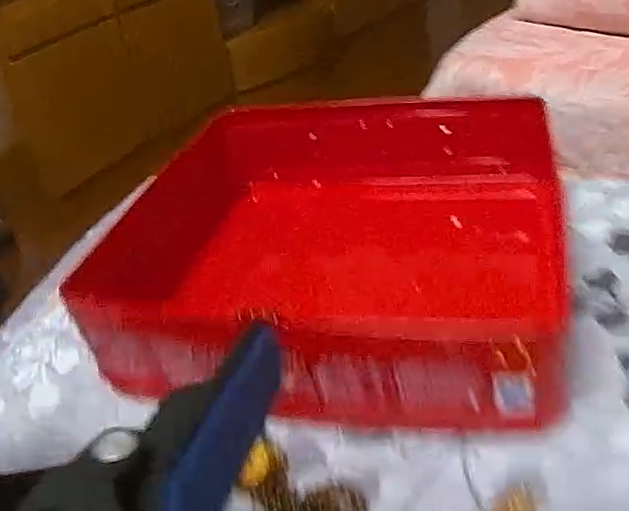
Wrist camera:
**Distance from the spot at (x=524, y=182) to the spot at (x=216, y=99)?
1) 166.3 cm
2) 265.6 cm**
1

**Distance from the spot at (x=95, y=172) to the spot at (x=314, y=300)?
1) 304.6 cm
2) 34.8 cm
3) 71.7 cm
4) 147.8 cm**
4

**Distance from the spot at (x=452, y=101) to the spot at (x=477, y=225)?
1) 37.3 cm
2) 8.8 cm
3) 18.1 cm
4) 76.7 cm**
2

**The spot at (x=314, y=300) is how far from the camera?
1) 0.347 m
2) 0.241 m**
1

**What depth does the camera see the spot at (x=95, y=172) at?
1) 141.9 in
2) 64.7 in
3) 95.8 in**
2

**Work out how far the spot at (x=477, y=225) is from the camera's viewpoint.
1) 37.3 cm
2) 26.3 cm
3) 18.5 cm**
1

